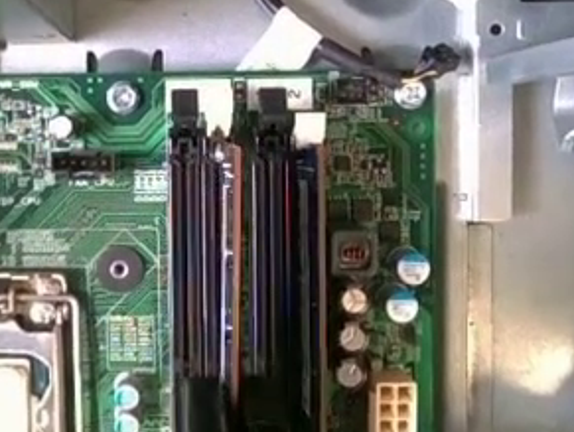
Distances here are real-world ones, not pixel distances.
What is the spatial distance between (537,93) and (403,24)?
1.69 inches

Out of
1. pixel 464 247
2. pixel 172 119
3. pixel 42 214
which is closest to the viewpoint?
pixel 172 119

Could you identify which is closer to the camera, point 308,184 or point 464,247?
point 308,184

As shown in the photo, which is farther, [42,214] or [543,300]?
[543,300]

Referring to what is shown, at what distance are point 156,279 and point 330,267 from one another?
0.143ft

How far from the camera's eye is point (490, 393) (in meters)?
0.23

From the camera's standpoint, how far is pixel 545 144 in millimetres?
225

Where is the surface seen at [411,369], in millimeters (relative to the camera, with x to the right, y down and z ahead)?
(31, 39, 208)

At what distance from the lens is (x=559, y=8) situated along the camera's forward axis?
208mm

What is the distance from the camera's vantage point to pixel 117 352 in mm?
198

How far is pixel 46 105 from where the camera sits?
189mm

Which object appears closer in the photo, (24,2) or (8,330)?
(24,2)

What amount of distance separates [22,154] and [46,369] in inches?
2.15

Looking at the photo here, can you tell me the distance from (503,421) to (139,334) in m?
0.11

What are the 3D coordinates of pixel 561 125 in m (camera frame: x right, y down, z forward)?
(0.069, -0.023, 0.208)

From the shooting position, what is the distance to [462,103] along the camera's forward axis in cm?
21.0

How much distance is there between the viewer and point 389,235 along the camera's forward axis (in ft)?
0.67

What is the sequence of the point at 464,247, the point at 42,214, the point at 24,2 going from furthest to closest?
the point at 464,247, the point at 42,214, the point at 24,2

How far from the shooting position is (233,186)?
15.8 cm

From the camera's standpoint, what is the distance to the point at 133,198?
0.638 feet

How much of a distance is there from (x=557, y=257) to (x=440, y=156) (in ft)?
0.15

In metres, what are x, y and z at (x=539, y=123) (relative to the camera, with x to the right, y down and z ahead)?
(0.068, -0.026, 0.224)

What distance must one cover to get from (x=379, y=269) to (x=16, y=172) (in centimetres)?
9.4
